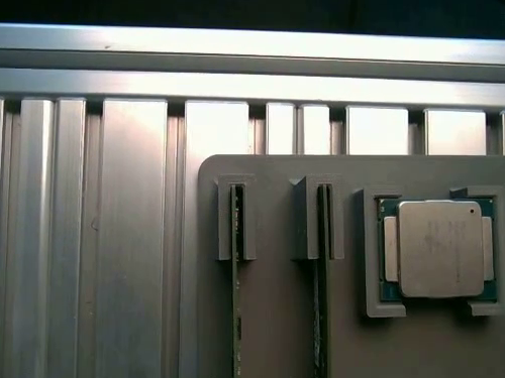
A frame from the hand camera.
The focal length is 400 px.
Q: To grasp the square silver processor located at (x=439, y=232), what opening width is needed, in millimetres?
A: 37
